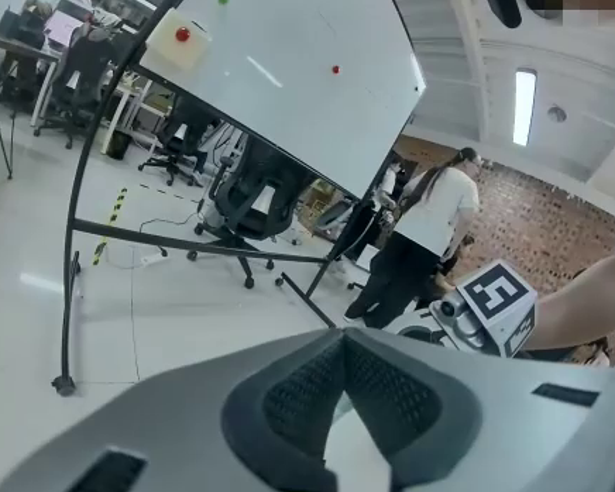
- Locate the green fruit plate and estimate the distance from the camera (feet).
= Green fruit plate not visible.
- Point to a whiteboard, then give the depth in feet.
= 288,47, 1.9 feet
